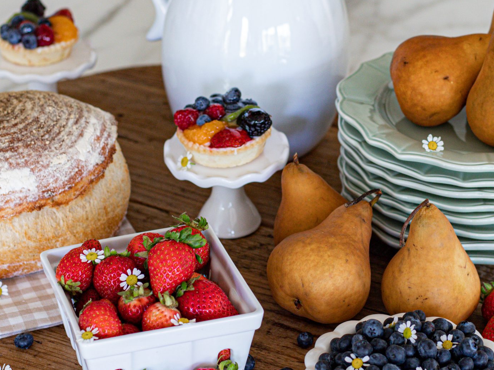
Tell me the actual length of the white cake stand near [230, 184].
~0.3 ft
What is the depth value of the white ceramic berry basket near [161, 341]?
~3.6 ft
